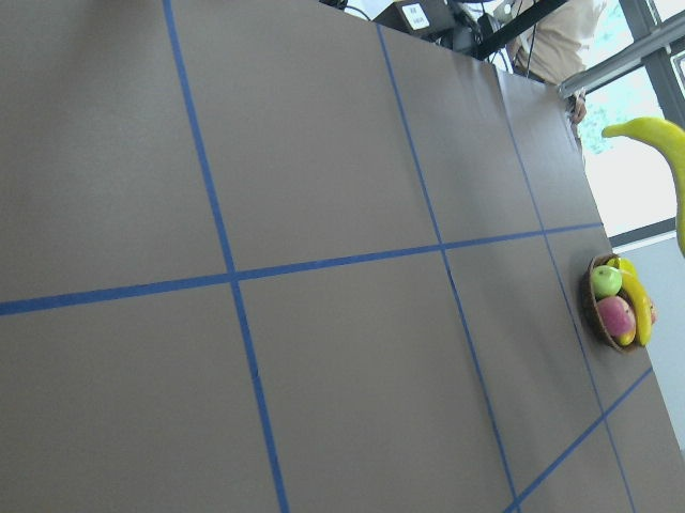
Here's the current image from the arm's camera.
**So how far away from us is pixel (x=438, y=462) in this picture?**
615 mm.

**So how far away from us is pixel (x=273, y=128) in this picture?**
624 mm.

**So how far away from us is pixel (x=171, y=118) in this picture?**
532 mm.

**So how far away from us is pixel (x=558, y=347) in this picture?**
914 mm.

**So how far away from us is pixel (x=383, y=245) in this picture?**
681 mm.

